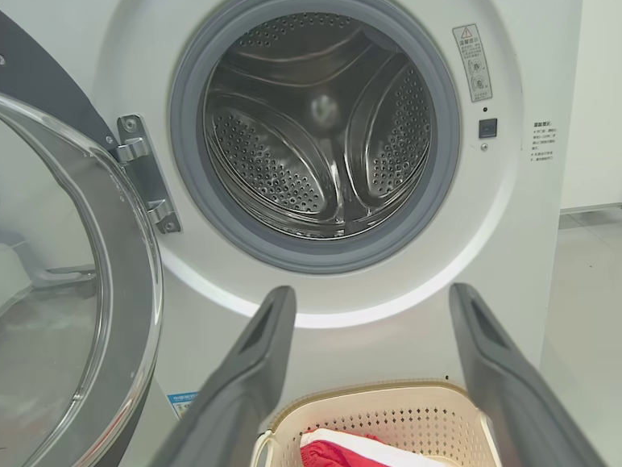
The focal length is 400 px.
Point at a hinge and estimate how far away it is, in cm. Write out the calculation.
Pixel: (147, 175)
Edges: (122, 117), (165, 233)
Span in pixels = √((165 - 122)² + (233 - 117)²) = 124 px
Actual span ≈ 13.4 cm
Distance = focal length · actual span / span in pixels = 400 · 13.4 / 124 = 43.2 cm
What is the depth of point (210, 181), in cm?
45.1
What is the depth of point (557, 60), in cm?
40.1
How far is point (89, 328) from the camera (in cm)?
32.9
